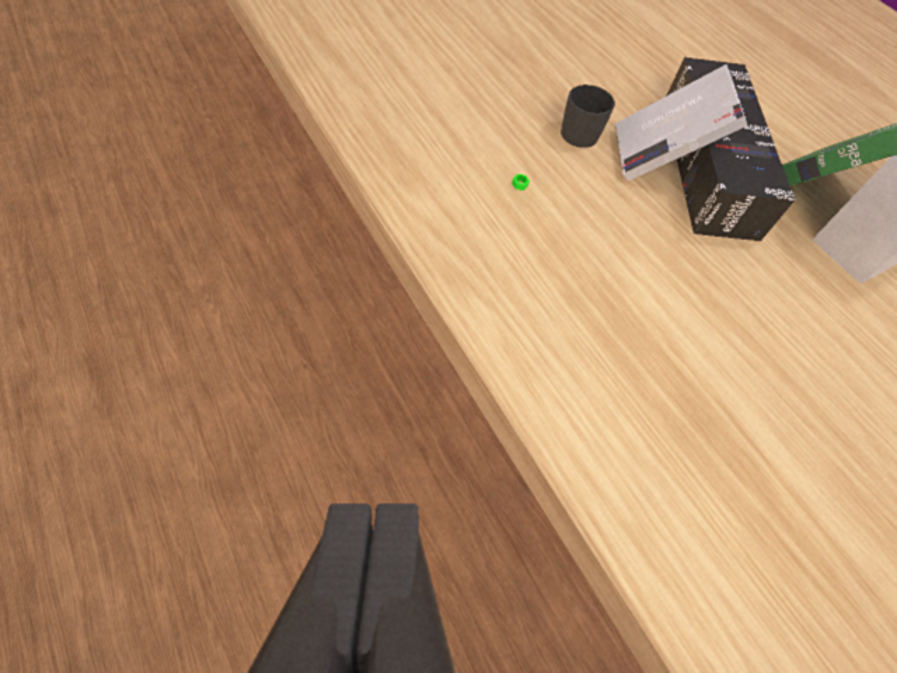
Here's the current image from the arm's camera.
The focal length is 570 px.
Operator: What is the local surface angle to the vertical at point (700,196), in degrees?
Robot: approximately 0 degrees
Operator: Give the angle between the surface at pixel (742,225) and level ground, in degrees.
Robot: approximately 90 degrees
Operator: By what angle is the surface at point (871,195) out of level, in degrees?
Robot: approximately 90 degrees
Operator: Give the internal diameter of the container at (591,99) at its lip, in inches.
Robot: approximately 1.1 inches
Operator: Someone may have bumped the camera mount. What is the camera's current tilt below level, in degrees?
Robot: approximately 58 degrees
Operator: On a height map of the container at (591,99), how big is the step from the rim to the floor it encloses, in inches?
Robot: approximately 0.8 inches
